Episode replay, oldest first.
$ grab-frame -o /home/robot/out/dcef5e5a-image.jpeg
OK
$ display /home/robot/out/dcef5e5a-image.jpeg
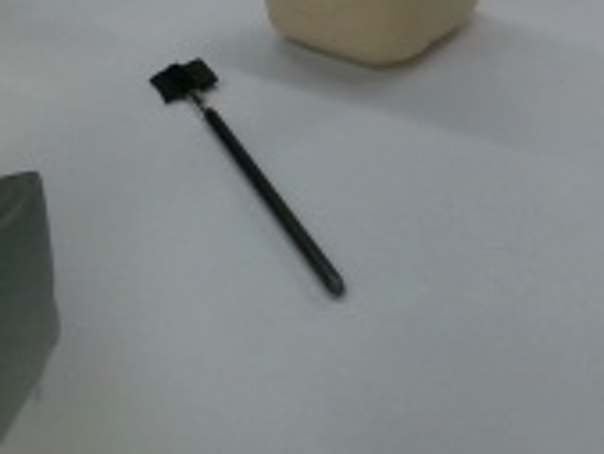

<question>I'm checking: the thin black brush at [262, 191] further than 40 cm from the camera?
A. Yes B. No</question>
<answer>B.</answer>
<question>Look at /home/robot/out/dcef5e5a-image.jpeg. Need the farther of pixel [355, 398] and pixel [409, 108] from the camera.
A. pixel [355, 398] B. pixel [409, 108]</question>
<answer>B.</answer>
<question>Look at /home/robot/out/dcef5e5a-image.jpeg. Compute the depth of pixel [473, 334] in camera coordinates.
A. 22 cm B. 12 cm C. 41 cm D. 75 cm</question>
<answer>A.</answer>
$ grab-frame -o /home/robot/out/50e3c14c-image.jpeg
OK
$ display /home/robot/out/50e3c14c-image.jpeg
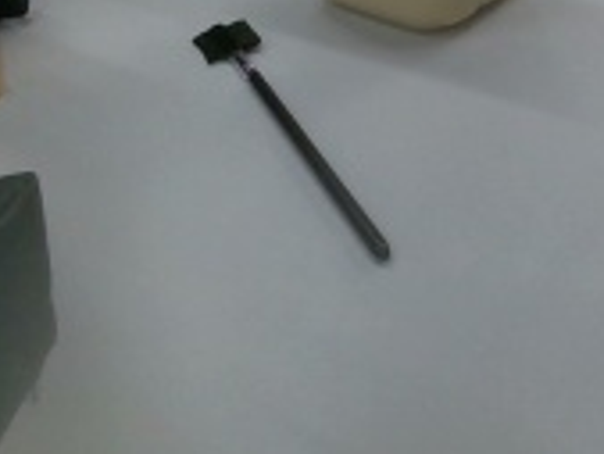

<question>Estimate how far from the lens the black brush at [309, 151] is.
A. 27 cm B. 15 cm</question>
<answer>A.</answer>
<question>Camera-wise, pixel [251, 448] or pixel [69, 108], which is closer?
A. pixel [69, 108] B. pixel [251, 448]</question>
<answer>B.</answer>
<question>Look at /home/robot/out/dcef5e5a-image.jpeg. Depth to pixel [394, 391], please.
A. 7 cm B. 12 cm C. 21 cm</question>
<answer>C.</answer>
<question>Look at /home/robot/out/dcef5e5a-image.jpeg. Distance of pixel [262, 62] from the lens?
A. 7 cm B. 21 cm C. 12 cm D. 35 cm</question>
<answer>D.</answer>
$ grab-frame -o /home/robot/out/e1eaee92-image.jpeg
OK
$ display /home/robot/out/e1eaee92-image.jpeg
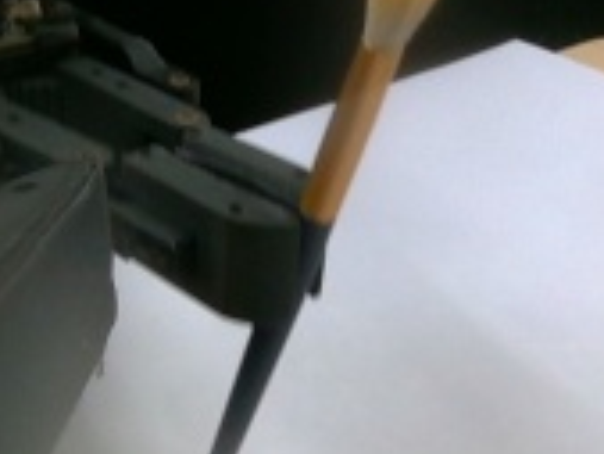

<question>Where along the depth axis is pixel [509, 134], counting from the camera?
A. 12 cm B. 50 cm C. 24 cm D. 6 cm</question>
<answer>B.</answer>
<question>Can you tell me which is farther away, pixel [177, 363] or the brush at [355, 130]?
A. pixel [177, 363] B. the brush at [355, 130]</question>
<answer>A.</answer>
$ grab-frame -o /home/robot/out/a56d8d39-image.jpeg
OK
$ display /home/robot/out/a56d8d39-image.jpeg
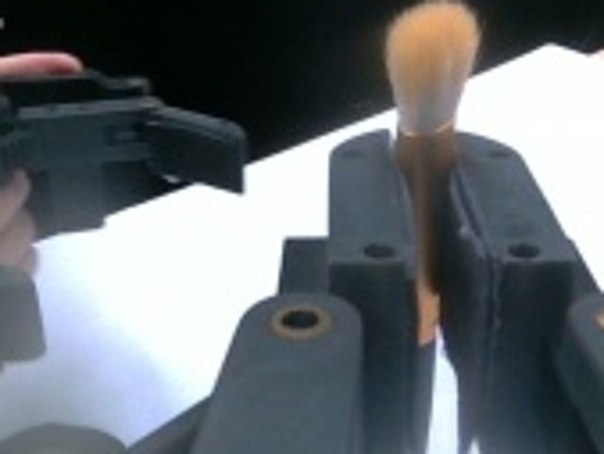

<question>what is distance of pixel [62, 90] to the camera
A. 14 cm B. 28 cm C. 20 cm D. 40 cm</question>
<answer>B.</answer>
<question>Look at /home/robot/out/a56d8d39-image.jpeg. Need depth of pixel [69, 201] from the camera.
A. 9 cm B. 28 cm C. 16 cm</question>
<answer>B.</answer>
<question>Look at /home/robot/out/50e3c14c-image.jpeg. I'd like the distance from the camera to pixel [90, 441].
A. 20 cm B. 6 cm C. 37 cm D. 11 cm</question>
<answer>A.</answer>
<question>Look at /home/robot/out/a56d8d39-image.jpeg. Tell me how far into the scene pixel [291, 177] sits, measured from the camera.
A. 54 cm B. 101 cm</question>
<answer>A.</answer>
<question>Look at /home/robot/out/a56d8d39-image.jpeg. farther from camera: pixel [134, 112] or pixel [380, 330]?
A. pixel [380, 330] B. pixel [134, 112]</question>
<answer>B.</answer>
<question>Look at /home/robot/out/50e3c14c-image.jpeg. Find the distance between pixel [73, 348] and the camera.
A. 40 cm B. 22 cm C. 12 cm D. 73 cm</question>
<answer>B.</answer>
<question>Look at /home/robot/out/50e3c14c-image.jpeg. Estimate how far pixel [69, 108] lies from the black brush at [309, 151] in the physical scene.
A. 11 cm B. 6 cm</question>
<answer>A.</answer>
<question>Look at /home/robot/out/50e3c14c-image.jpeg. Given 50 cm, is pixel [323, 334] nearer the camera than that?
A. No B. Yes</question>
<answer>B.</answer>
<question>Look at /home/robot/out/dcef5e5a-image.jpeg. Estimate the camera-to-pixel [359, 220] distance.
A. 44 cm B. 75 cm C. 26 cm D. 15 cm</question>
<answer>C.</answer>
